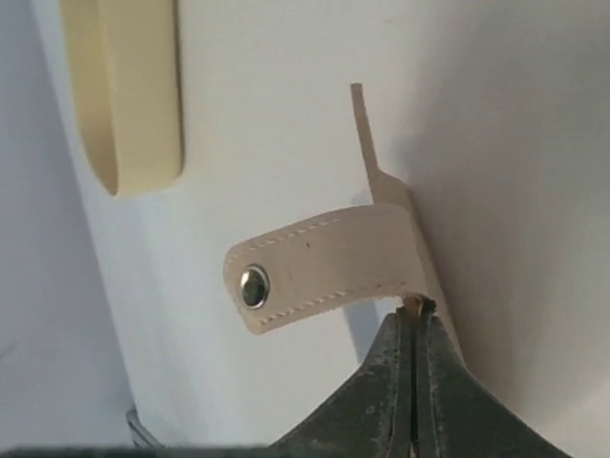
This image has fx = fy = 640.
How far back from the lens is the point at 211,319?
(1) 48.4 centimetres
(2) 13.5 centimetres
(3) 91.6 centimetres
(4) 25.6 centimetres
1
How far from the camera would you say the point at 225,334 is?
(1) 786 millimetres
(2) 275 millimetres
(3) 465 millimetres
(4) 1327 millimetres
3
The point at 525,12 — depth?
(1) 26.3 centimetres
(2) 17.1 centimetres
2
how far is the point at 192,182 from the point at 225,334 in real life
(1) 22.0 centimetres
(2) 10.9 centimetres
2
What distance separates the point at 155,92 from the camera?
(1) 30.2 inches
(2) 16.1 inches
2
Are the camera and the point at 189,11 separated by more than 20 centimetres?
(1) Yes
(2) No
1
